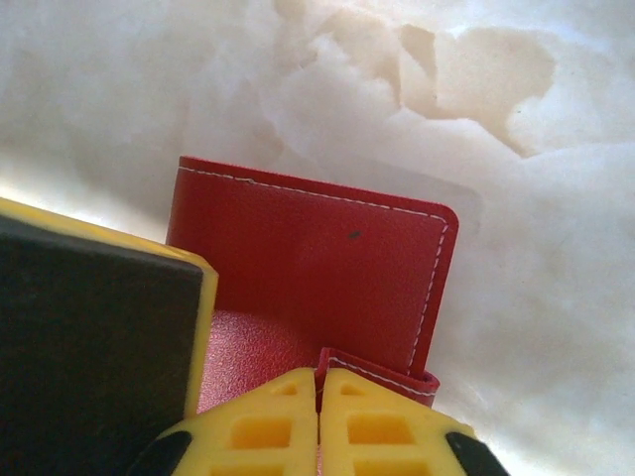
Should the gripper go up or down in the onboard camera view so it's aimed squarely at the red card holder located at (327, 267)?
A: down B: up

B

